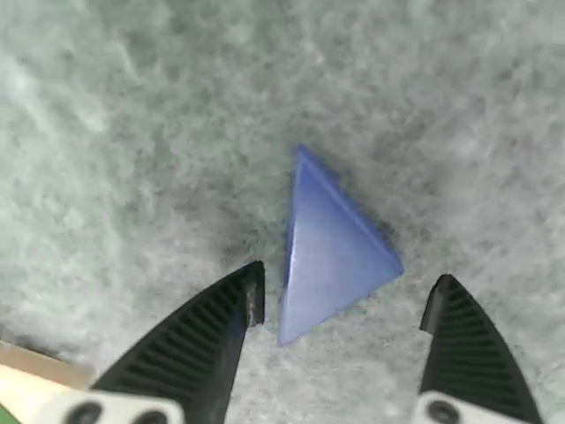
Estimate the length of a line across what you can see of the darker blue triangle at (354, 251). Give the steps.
True span ≈ 3.3 cm
Edge pixels: (287, 245), (398, 255)
Span in pixels = √((398 − 287)² + (255 − 245)²) = 111 px
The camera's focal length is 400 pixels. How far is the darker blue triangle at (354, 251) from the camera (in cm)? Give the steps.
Depth = focal length × true span / span in pixels = 400 × 3.3 / 111 = 11.9 cm
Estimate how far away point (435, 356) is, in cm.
9.0
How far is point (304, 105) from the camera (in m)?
0.10
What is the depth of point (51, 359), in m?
0.15
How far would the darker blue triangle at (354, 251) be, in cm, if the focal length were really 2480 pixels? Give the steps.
Depth = focal length × true span / span in pixels = 2480 × 3.3 / 111 = 73.7 cm
